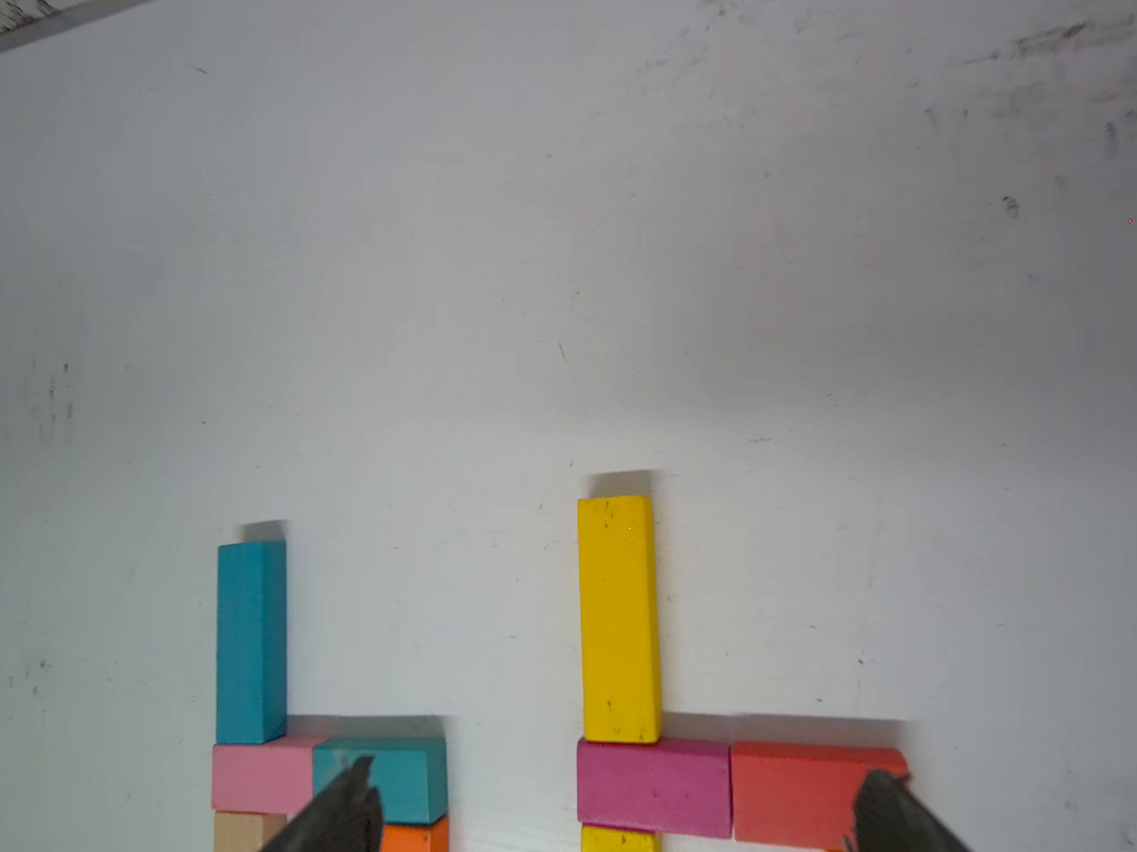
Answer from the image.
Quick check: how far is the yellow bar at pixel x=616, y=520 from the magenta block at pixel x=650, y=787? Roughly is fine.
about 96 mm
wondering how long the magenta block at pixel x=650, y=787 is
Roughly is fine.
about 59 mm
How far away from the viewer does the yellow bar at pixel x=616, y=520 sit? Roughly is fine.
about 231 mm
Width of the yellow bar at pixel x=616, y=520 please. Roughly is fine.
about 30 mm
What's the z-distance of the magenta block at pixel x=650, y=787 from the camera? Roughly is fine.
about 217 mm
